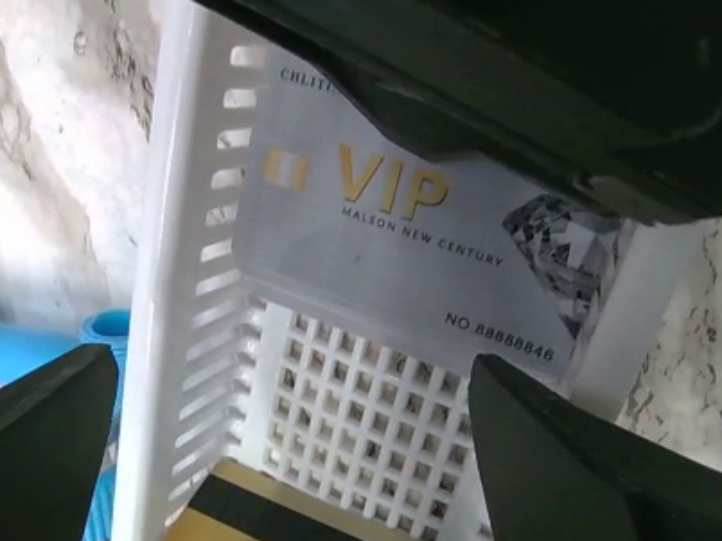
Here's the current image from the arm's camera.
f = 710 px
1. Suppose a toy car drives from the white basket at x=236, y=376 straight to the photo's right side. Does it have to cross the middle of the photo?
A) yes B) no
A
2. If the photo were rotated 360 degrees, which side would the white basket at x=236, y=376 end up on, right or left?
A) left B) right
A
